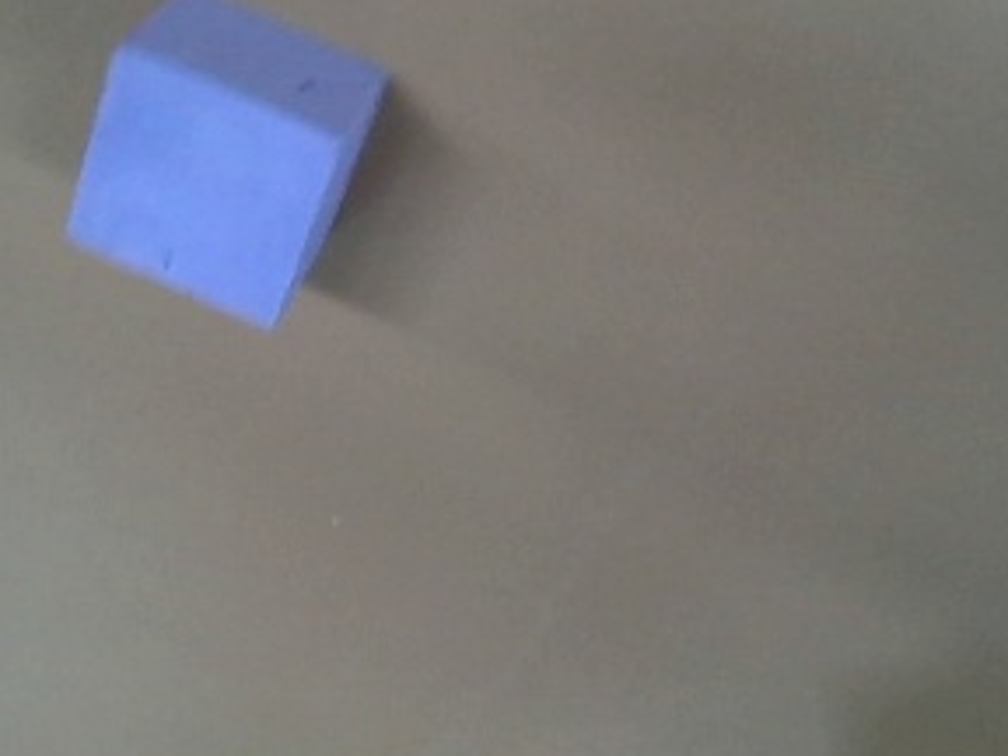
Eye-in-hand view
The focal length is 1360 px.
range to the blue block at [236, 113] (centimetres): 34.4
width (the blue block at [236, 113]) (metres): 0.065
